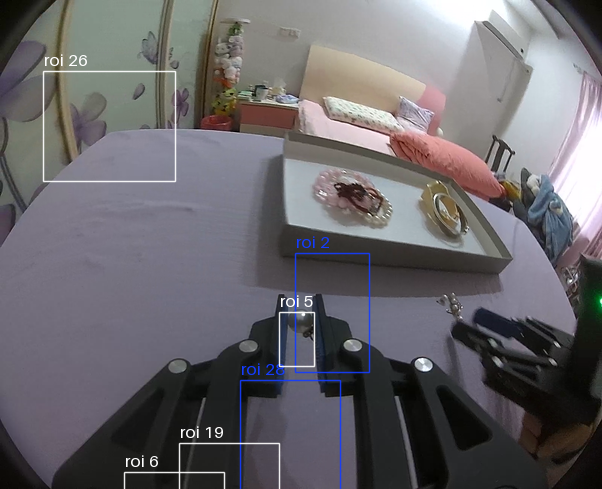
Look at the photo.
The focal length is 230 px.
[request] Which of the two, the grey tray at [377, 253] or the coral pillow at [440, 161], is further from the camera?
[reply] The coral pillow is deeper.
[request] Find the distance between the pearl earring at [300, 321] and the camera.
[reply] I'd say 10.9 cm.
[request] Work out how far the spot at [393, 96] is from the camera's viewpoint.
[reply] 170.8 cm or so.
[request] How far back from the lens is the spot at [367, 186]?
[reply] Its depth is about 26.6 cm.
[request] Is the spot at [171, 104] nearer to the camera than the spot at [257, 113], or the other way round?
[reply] The spot at [171, 104] is closest.
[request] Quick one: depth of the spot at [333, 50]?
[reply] About 142.4 cm from the camera.
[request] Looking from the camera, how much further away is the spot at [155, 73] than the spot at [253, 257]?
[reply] About 62.7 cm further away.
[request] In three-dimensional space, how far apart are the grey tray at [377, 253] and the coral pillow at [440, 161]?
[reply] I'd say 114.7 cm.
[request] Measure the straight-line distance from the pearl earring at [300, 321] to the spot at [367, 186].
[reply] Roughly 20.8 cm in a straight line.
